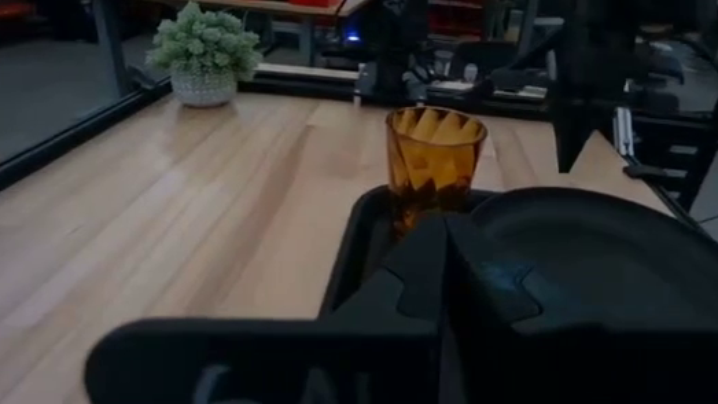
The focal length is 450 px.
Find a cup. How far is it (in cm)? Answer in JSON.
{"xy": [434, 157], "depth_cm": 38.7}
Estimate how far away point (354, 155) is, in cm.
61.1
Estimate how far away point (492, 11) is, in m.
3.35
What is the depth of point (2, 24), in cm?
391.3
